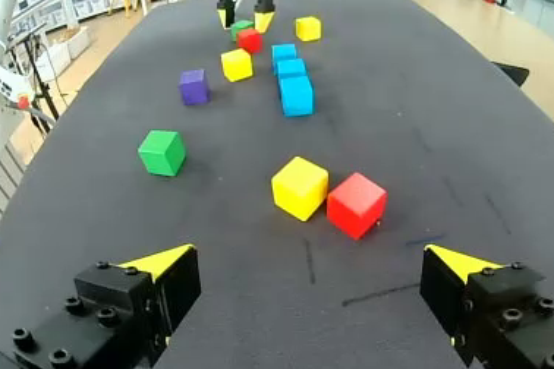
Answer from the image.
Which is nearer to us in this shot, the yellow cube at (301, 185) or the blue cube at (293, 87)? the yellow cube
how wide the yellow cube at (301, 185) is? 39 mm
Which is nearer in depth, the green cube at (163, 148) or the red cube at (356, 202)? the red cube
